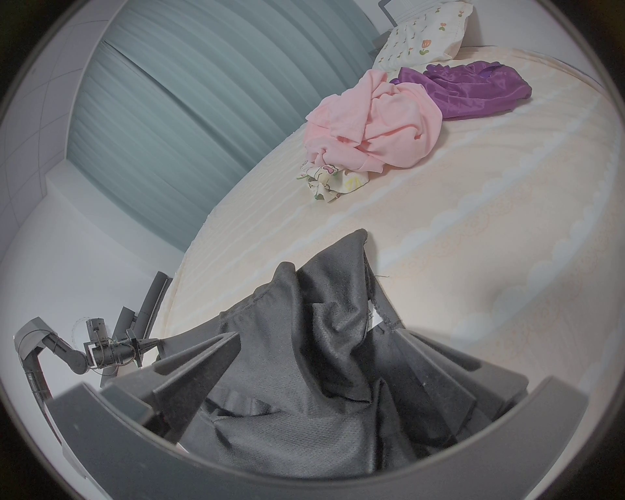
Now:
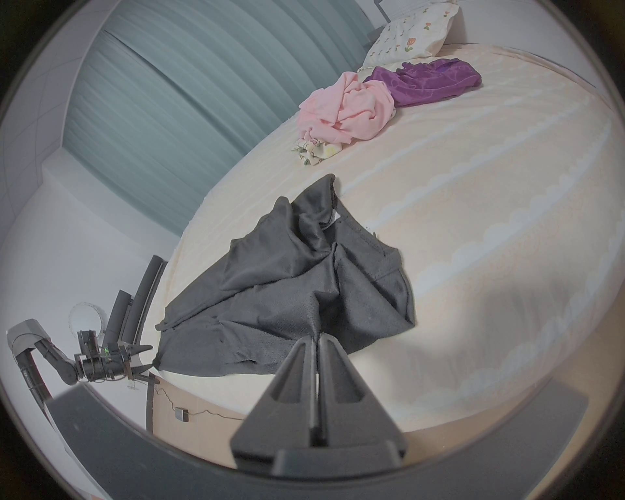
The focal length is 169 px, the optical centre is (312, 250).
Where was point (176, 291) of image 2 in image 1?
[173, 331]
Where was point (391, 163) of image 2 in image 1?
[459, 221]
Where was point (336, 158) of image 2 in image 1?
[362, 194]
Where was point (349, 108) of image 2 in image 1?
[381, 121]
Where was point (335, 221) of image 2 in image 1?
[373, 329]
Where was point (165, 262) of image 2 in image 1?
[169, 279]
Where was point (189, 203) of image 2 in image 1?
[194, 220]
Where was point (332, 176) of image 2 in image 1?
[363, 233]
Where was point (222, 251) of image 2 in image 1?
[216, 305]
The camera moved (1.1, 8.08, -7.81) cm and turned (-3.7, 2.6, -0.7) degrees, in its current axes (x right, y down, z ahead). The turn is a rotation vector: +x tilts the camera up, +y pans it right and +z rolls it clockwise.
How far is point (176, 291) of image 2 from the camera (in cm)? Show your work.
Same point in image 1: (173, 331)
Lens distortion: too large to triangulate
Depth ≈ 47.6 cm
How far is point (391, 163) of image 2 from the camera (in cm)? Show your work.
Same point in image 1: (459, 221)
Lens distortion: too large to triangulate
Depth ≈ 18.5 cm
